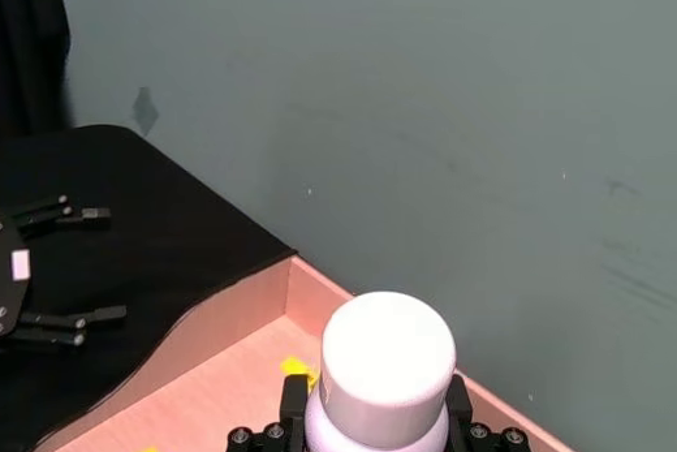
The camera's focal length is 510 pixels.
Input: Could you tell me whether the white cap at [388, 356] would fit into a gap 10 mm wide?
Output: no
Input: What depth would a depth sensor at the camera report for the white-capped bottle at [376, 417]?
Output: 121 mm
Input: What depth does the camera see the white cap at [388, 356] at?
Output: 128 mm
